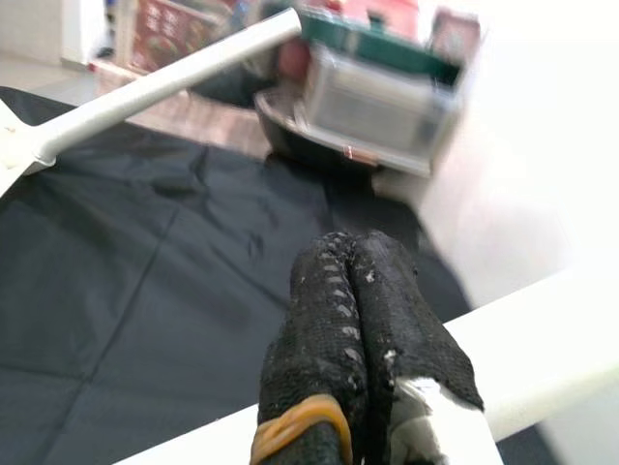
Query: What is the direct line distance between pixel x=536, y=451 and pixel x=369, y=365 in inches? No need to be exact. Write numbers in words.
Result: seventeen inches
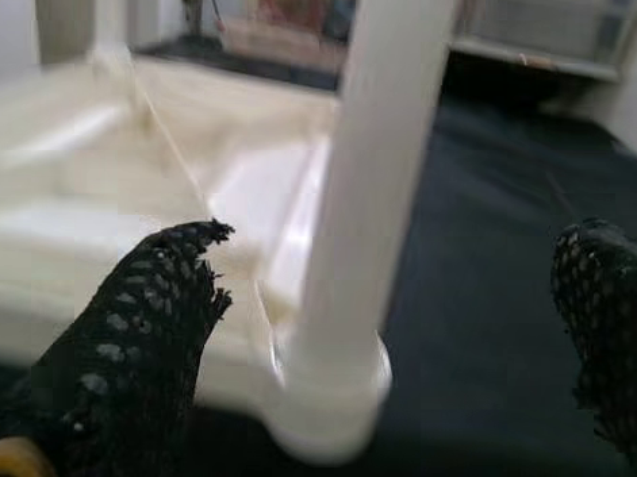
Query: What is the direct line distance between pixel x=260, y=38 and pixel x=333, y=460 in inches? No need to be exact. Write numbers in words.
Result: forty-seven inches
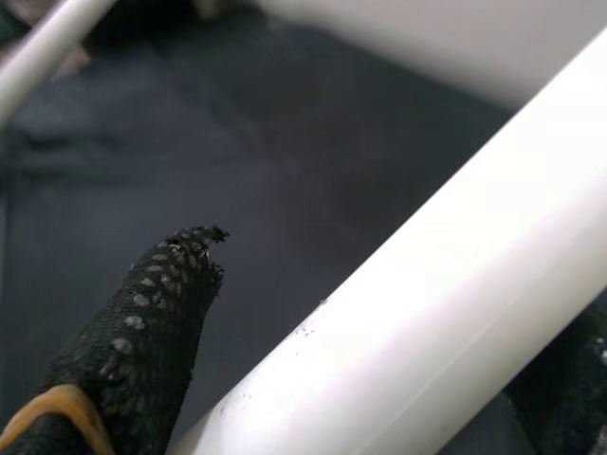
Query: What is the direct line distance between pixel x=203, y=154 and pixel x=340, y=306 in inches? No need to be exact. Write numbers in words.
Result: eleven inches
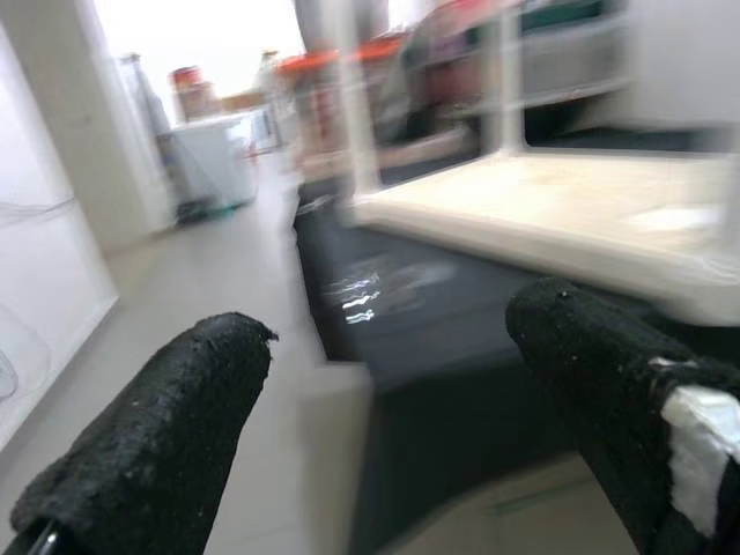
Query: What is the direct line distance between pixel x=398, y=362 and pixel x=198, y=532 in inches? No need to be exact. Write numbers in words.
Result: eleven inches
